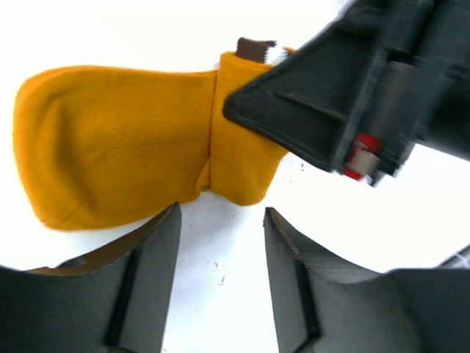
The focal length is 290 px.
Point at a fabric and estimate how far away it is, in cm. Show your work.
Position in the image: (114, 143)
Endpoints: (16, 158), (234, 124)
Size in the image = √((234 − 16)² + (158 − 124)²) = 221 px
Actual size ≈ 11.1 cm
Depth = focal length × actual size ÷ size in the image = 290 × 11.1 ÷ 221 = 14.6 cm
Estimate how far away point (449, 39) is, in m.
0.093
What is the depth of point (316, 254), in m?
0.085
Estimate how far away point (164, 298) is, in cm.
11.3
